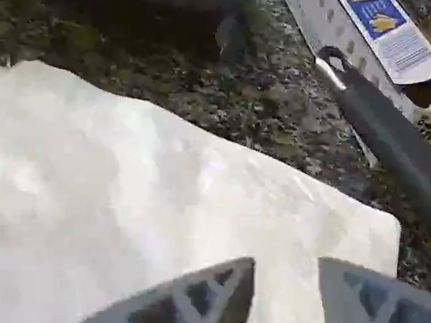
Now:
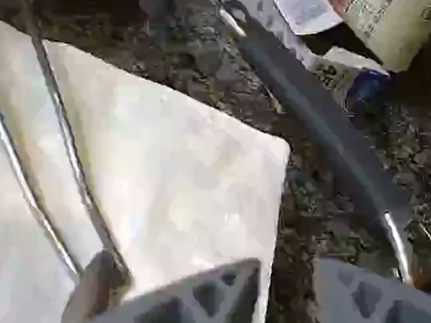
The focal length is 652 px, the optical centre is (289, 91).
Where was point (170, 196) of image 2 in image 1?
[264, 287]
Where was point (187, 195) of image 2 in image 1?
[285, 285]
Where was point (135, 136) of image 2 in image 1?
[223, 212]
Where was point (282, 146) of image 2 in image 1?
[391, 221]
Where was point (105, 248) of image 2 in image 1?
out of view
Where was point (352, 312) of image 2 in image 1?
on the gripper
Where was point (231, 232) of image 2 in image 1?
out of view
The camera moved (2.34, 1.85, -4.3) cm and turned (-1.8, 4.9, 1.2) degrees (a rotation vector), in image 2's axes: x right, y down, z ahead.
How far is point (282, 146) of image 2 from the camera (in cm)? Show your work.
Same point in image 1: (391, 221)
Lens distortion: small
Corrected for the turn = (391, 221) rotated by (1.8, -4.9, -1.2) degrees = (337, 197)
Parallax in x = 337 - 282 = 55 px
Pixels from centre = 337 - 289 = 48 px
Depth = (focal length * move right - pixels from centre * move ahead) / parallax = (652 * 2.34 - 48 * (-4.3)) / 55 = (1525.68 - (-206.4)) / 55 = 1732.08 / 55 = 31.5 cm
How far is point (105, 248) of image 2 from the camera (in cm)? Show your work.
Same point in image 1: out of view, so can't triangulate
Estimated depth: about 21.7 cm
